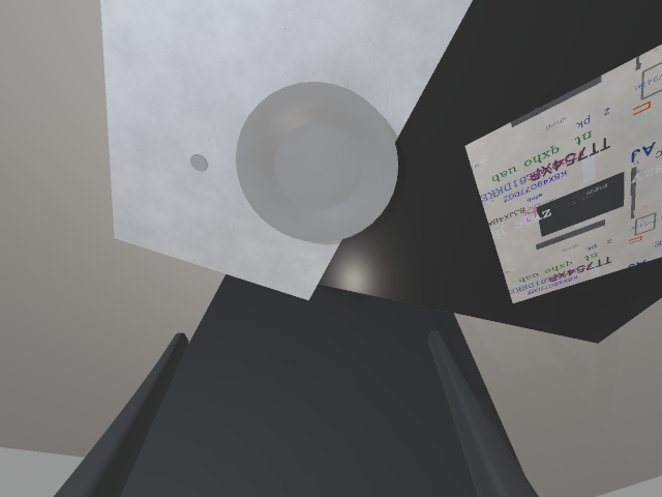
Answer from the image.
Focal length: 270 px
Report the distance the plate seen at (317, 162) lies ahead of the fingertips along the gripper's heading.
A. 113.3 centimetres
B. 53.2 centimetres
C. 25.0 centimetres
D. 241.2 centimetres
C
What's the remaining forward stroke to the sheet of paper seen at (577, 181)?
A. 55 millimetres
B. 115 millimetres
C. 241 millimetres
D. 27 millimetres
C
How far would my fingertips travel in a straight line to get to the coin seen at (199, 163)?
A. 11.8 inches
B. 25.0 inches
A
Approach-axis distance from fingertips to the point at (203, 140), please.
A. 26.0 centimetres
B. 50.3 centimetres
A
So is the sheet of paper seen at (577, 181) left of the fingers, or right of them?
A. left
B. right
B
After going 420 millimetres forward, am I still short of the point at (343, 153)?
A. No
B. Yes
A
